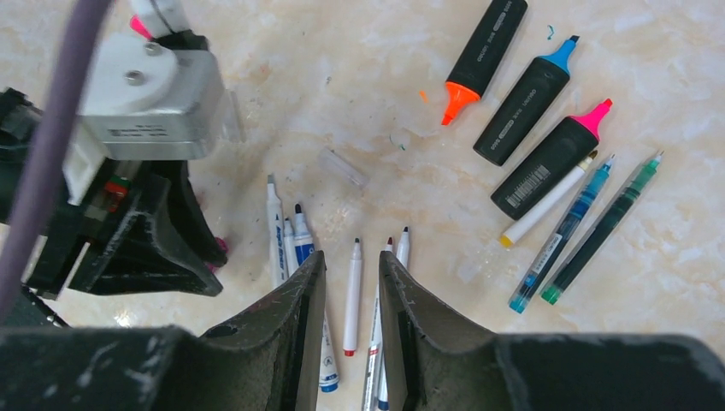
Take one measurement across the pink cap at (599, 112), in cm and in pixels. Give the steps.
Real span ~ 2.6 cm
Endpoints: (585, 128), (610, 100)
Apparent span = sqrt((610 - 585)**2 + (128 - 100)**2) = 38 px
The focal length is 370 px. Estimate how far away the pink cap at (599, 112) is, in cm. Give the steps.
Depth = focal length * real span / apparent span = 370 * 2.6 / 38 = 25.3 cm
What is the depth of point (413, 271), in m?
0.27
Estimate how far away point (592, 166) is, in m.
0.25
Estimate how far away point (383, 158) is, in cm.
27.8
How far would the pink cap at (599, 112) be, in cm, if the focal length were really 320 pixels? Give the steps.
Depth = focal length * real span / apparent span = 320 * 2.6 / 38 = 21.9 cm
